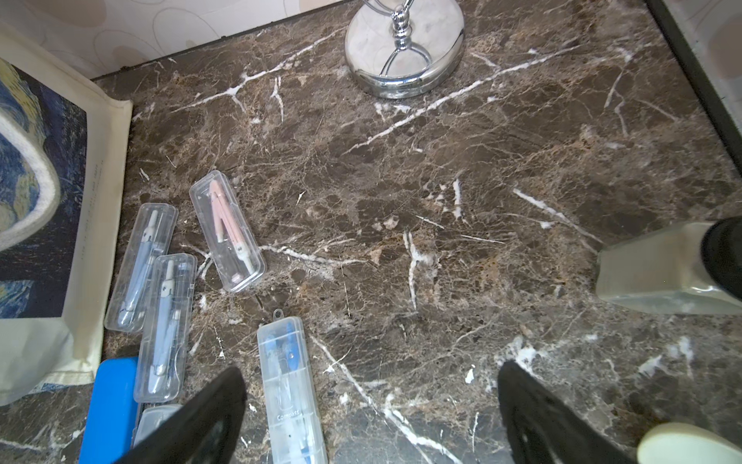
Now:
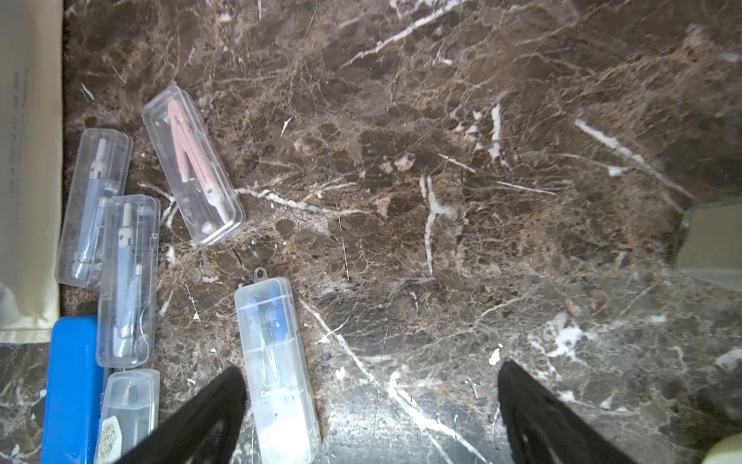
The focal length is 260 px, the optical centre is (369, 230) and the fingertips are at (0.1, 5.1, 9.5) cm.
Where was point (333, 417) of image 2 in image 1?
[338, 439]
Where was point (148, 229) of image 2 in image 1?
[186, 281]
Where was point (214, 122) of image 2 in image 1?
[244, 196]
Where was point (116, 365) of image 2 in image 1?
[150, 400]
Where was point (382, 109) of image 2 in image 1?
[373, 184]
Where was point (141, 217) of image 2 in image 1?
[182, 271]
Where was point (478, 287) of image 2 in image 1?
[452, 318]
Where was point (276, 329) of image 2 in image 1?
[291, 359]
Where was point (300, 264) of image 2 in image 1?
[310, 305]
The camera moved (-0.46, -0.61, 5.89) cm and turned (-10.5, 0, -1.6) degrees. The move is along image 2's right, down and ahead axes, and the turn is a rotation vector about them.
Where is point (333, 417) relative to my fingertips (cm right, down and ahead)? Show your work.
In image 1: (338, 439)
Lens distortion: small
Corrected for the turn = (338, 439) rotated by (10.5, 0, 1.6) degrees = (337, 369)
Parallax in y = 369 − 417 = -48 px
Pixels from centre = 369 − 230 = 139 px
Depth = (focal length × move down − pixels from centre × move ahead) / parallax = (260 × (-0.61) − 139 × 5.89) / (-48) = (-158.6 − 818.71) / (-48) = -977.31 / (-48) = 20.4 cm
Right of the camera ≈ -2.8 cm
Down from the camera ≈ 13.7 cm
From the fingertips = (right, down, depth) − fingertips = (-2.8, 13.7, 20.4) − (0.1, 5.1, 9.5) = (-2.9, 8.6, 10.9) cm
Would the fingertips close on that exact spot? no
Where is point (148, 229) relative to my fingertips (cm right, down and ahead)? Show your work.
In image 1: (186, 281)
Lens distortion: small
Corrected for the turn = (186, 281) rotated by (10.5, 0, 1.6) degrees = (188, 228)
Parallax in x = 188 − 148 = 40 px
Pixels from centre = 188 − 369 = -181 px
Depth = (focal length × move right − pixels from centre × move ahead) / parallax = (260 × (-0.46) − (-181) × 5.89) / 40 = (-119.6 − (-1066.09)) / 40 = 946.49 / 40 = 23.7 cm
Right of the camera = (x − centre x) × depth / focal length = (148 − 369) × 23.7 / 260 = -20.1 cm
Down from the camera = (y − centre y) × depth / focal length = (229 − 230) × 23.7 / 260 = -0.1 cm
From the fingertips = (right, down, depth) − fingertips = (-20.1, -0.1, 23.7) − (0.1, 5.1, 9.5) = (-20.2, -5.2, 14.2) cm
Would the fingertips close on that exact spot? no
